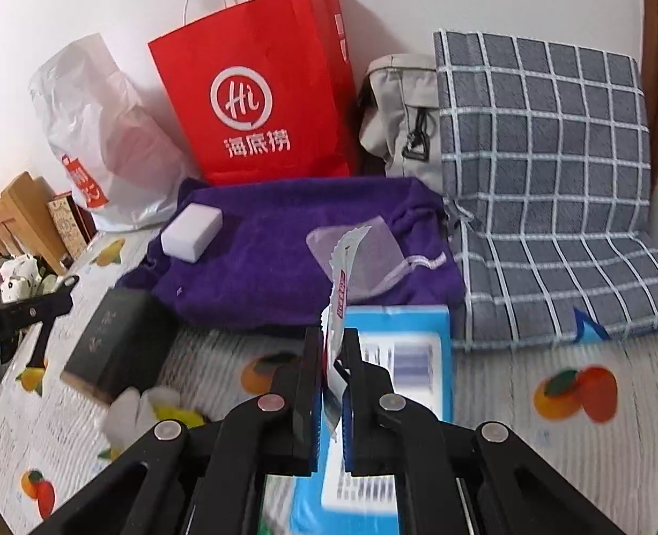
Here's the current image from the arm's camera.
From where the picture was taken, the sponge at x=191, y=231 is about 38.2 cm away.
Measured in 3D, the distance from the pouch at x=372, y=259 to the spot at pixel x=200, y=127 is 29.9 cm.
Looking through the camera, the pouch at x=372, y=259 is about 31.7 cm away.
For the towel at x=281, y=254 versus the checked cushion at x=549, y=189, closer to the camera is the checked cushion.
